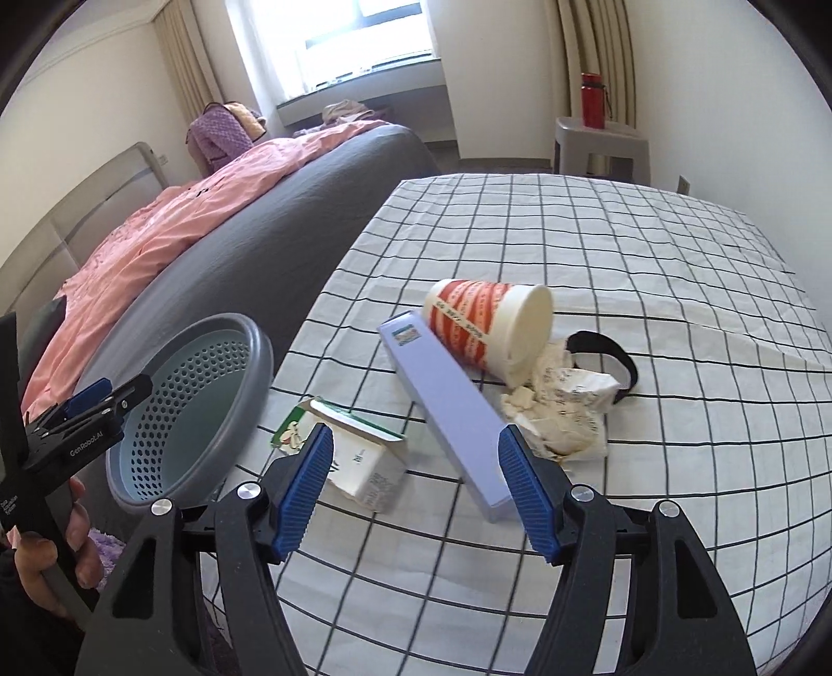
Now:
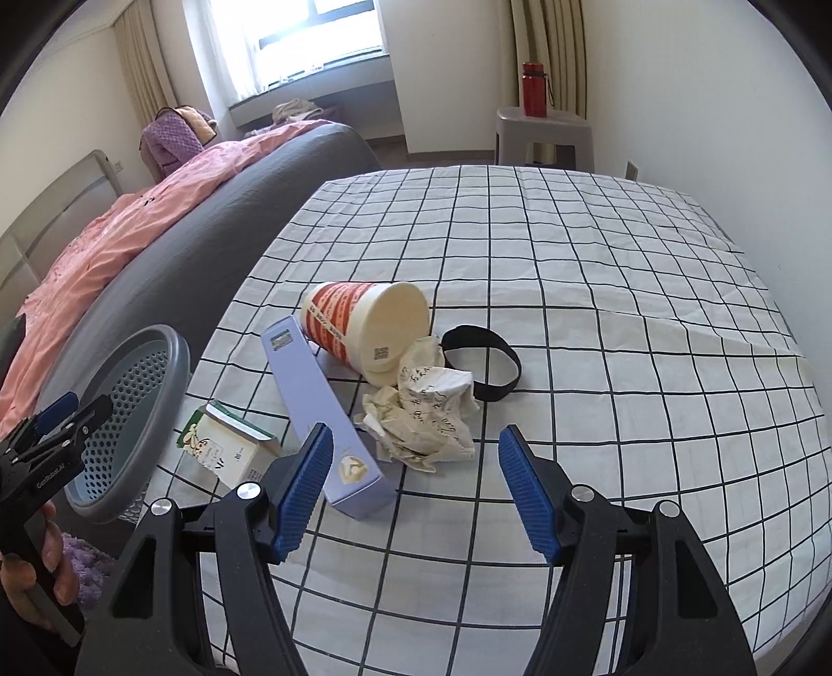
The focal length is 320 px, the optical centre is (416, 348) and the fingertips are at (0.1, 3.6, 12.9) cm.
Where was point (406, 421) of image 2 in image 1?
[558, 420]
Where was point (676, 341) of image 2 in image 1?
[749, 354]
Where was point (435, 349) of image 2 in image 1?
[564, 352]
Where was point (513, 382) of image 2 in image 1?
[631, 386]
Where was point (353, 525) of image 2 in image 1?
[486, 528]
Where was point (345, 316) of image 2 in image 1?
[487, 314]
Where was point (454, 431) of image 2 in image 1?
[597, 430]
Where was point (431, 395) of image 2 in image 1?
[583, 395]
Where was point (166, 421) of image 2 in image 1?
[248, 417]
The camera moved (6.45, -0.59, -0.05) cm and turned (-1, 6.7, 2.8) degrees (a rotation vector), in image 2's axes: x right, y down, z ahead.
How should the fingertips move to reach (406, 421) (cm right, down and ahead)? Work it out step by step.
Same point in image 1: (558, 420)
Lens distortion: too large to triangulate
Depth ≈ 16.8 cm
Right of the camera = (x - centre x) · depth / focal length = (406 - 416) · 16.8 / 320 = -0.5 cm
Down from the camera = (y - centre y) · depth / focal length = (421 - 348) · 16.8 / 320 = 3.8 cm
From the fingertips = (right, down, depth) - fingertips = (-0.5, 3.8, 16.8) - (0.1, 3.6, 12.9) = (-0.6, 0.2, 3.9) cm
Between the fingers? no
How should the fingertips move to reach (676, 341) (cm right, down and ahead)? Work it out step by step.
Same point in image 1: (749, 354)
Lens distortion: too large to triangulate
Depth ≈ 20.7 cm
Right of the camera ≈ 22.3 cm
Down from the camera ≈ -0.6 cm
From the fingertips = (right, down, depth) - fingertips = (22.3, -0.6, 20.7) - (0.1, 3.6, 12.9) = (22.2, -4.2, 7.8) cm
Between the fingers? no
